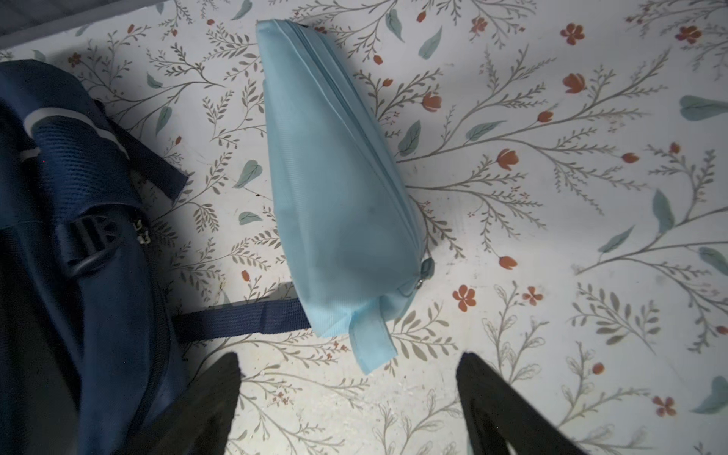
Question: Advising a photographer using on-camera flash on two matching objects: which risks being overexposed, the bag strap at x=236, y=319 or the light blue pouch at x=338, y=177?
1: the bag strap 2: the light blue pouch
Answer: 2

Question: Would it be correct to say the bag strap at x=236, y=319 sits farther from the lens than the light blue pouch at x=338, y=177?
1: yes 2: no
Answer: 1

Question: Rotating the picture 90 degrees counterclockwise, which would sit farther left, the bag strap at x=236, y=319 or the light blue pouch at x=338, y=177?
1: the light blue pouch 2: the bag strap
Answer: 1

